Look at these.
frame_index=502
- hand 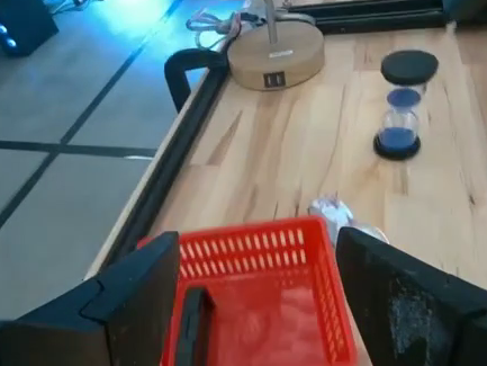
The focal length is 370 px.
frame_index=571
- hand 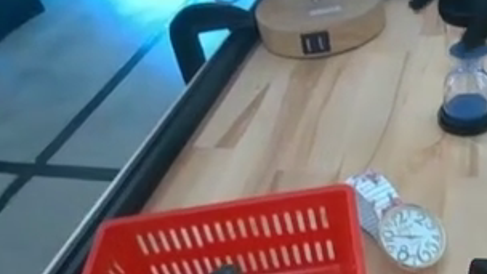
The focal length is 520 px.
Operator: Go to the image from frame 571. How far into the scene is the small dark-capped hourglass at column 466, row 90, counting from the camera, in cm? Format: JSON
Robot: {"answer_cm": 37.7}
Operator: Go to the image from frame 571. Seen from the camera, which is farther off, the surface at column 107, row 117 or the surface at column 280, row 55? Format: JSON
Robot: {"answer": "surface at column 107, row 117"}
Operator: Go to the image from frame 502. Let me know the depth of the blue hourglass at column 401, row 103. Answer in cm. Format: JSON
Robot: {"answer_cm": 34.2}
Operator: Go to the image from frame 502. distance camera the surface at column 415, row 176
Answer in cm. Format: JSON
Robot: {"answer_cm": 36.3}
